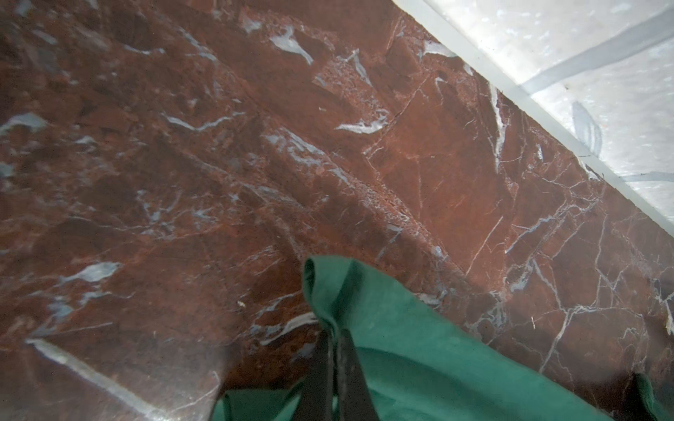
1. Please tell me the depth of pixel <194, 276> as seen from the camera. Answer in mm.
about 118 mm
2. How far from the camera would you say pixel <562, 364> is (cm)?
about 22.6 cm
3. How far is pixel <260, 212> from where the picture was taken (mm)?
about 129 mm
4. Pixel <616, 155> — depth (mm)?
about 269 mm
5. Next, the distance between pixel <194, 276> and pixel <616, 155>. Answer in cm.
about 42.7 cm
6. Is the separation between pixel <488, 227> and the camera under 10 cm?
no
